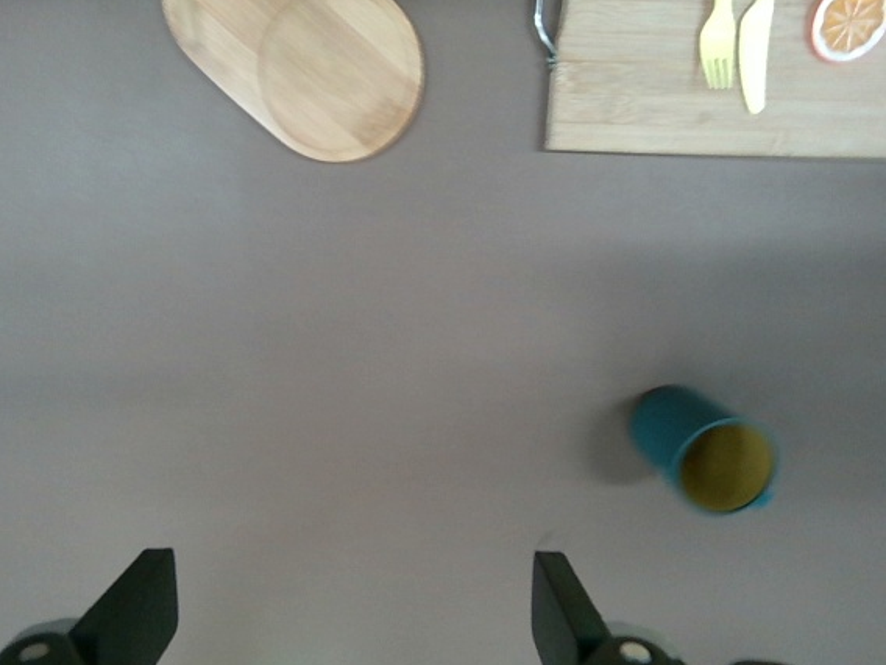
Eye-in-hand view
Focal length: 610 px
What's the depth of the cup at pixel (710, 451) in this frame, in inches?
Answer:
20.6 inches
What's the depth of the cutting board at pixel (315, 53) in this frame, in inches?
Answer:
18.7 inches
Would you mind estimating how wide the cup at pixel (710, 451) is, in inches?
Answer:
3.0 inches
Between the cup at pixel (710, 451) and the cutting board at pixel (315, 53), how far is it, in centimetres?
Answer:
46.9 centimetres
